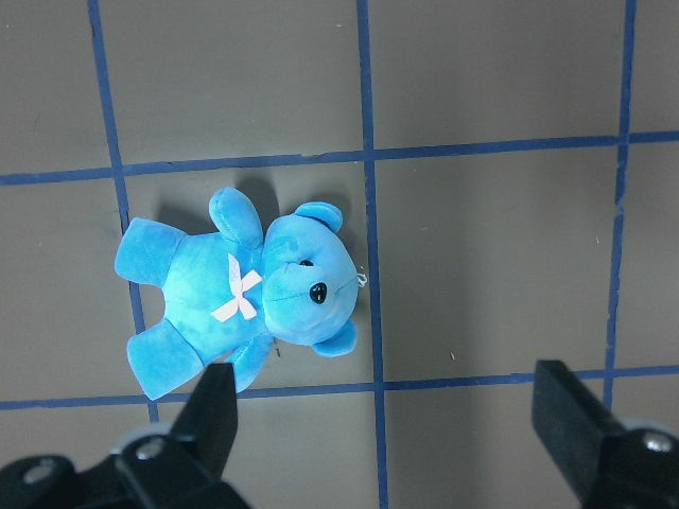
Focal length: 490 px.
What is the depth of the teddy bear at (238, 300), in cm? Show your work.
Physical size ≈ 15.7 cm
Endpoints: (211, 199), (258, 372)
Apparent size = sqrt((258 - 211)^2 + (372 - 199)^2) = 179 px
Depth = focal length * physical size / apparent size = 490 * 15.7 / 179 = 43.0 cm
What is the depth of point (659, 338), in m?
0.491
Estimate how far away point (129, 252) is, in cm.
41.9
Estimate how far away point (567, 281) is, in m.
0.482
